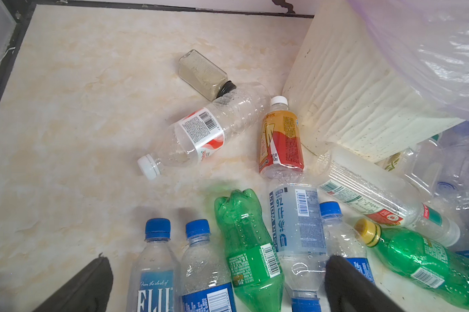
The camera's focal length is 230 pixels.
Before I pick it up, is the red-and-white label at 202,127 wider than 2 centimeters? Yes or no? Yes
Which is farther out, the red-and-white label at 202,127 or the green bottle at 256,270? red-and-white label
